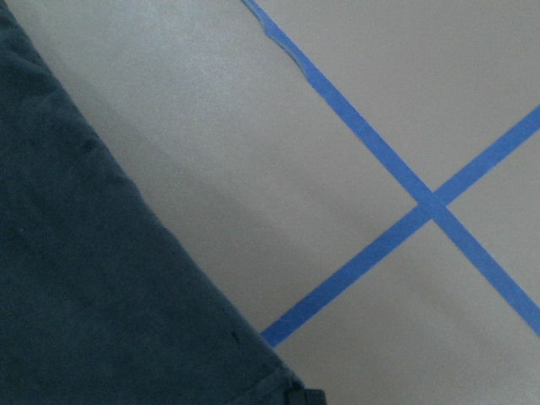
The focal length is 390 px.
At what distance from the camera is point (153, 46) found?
0.249 m

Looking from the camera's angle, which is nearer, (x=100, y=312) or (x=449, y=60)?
(x=100, y=312)

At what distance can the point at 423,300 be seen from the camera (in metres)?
0.202

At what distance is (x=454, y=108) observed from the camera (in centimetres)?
22.4

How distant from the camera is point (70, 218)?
0.204 meters

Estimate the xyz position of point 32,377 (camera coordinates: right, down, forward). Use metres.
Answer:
(-0.117, 0.087, 0.190)

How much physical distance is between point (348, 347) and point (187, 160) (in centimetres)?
13.6

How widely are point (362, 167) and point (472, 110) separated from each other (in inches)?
2.83

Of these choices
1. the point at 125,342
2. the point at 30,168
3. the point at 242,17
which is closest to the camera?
the point at 125,342

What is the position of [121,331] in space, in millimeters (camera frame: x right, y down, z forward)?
(-72, 62, 187)

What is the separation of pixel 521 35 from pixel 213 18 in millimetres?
188

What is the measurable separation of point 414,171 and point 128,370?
0.179 m

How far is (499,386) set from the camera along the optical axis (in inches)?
7.48

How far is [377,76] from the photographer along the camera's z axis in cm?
23.2

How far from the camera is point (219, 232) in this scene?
0.218m

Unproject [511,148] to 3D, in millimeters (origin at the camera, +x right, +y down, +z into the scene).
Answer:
(133, -29, 216)

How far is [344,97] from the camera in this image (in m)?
0.231

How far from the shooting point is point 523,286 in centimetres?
20.0

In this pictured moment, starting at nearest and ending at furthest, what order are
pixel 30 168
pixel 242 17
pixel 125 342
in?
pixel 125 342, pixel 30 168, pixel 242 17

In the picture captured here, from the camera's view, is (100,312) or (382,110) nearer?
(100,312)

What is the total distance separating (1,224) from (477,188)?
0.259 meters

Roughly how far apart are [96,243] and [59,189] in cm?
3.8
